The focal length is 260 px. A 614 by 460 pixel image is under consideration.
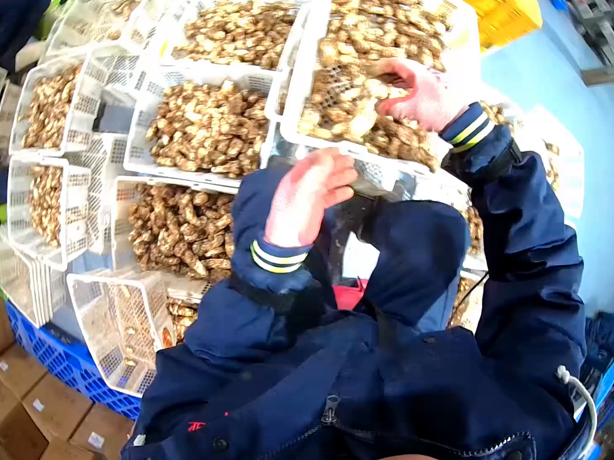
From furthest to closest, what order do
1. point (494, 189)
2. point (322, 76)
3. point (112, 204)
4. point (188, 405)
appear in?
point (112, 204)
point (322, 76)
point (494, 189)
point (188, 405)

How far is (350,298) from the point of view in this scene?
2.406 feet

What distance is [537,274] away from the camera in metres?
0.20

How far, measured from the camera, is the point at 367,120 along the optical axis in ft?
0.98

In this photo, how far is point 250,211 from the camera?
0.38 metres

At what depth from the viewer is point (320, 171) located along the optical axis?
283 mm

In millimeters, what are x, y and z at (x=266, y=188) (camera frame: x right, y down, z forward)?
(-60, -61, 370)

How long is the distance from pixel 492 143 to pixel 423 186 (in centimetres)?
72.0

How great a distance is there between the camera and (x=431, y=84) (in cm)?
22.3

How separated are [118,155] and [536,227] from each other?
1027mm

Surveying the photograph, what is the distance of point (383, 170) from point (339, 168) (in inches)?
18.23

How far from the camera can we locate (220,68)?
2.092 feet

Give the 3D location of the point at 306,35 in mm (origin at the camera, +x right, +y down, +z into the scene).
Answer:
(-3, -437, 452)

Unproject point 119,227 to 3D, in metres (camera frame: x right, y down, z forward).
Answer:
(-0.653, -0.010, 0.717)

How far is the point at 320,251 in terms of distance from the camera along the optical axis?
17.32 inches

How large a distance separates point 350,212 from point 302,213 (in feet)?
2.12

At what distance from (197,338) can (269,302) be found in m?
0.11

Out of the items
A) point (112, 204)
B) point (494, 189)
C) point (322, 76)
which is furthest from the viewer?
point (112, 204)

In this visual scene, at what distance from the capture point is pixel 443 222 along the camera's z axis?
40.4cm

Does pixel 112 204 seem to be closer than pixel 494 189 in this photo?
No

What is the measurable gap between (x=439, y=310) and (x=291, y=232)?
13.09 inches
